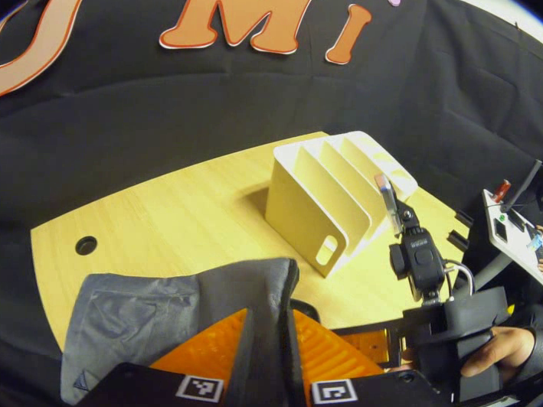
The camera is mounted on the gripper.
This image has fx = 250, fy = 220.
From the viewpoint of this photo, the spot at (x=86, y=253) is 411 mm away.
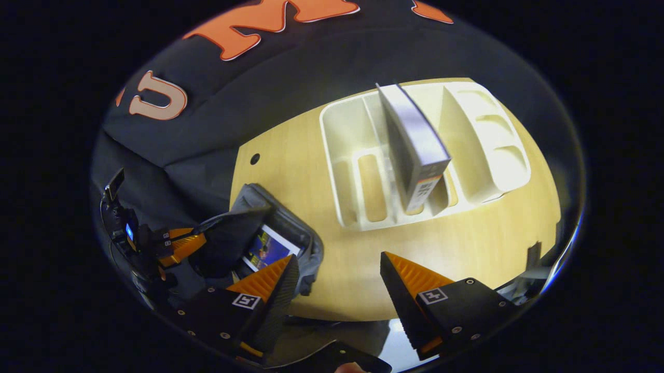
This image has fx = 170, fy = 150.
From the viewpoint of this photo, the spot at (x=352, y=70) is 375 mm away.
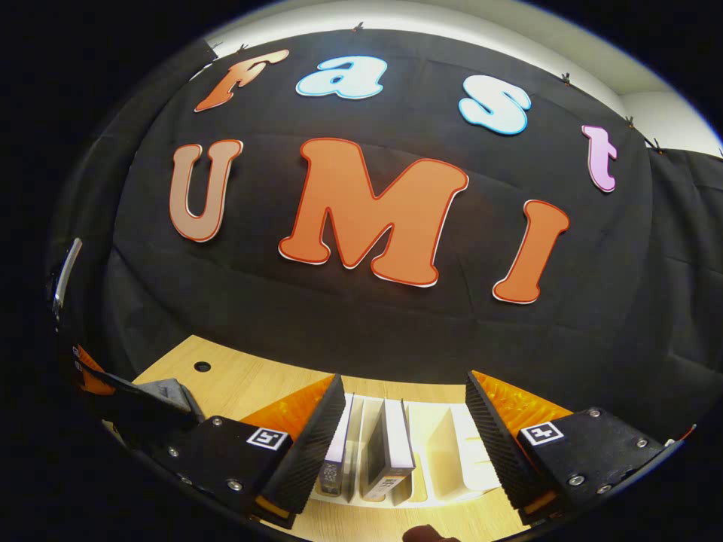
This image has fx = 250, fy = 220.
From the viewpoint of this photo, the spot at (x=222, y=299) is 626 mm away.
